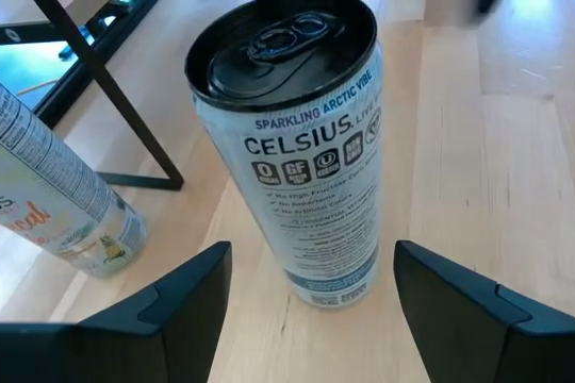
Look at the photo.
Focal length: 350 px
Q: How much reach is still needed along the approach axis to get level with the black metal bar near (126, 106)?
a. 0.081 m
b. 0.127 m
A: b. 0.127 m
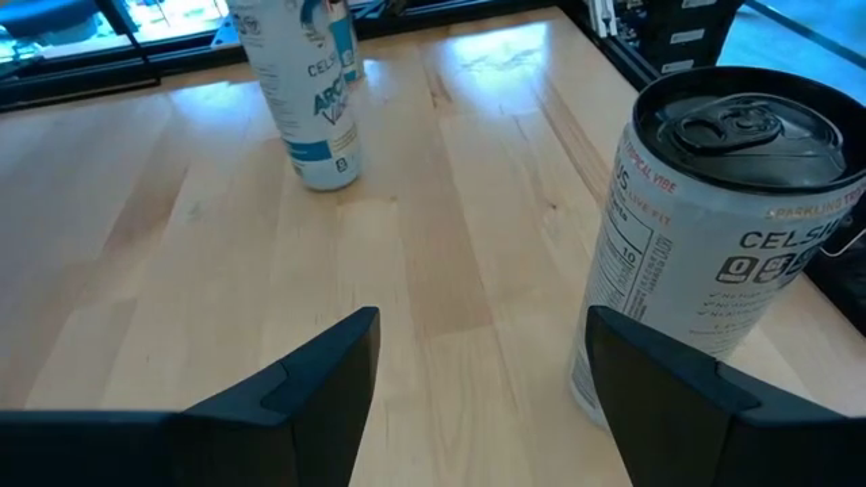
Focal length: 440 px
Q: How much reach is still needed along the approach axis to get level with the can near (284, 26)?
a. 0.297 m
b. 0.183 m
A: b. 0.183 m
